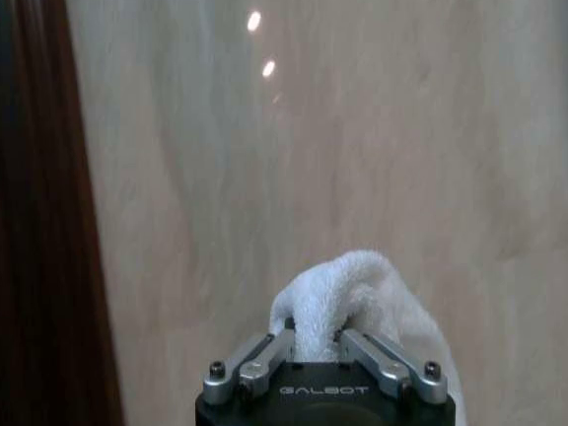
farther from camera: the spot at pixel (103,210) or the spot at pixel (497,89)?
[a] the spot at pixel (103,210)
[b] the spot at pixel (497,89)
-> a
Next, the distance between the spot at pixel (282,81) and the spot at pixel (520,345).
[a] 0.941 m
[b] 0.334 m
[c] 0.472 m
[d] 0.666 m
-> b
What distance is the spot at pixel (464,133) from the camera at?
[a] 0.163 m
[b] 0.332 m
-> b
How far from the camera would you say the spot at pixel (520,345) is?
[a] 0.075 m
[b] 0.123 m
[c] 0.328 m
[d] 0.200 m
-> c
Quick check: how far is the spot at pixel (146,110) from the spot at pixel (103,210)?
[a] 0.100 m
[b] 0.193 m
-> a
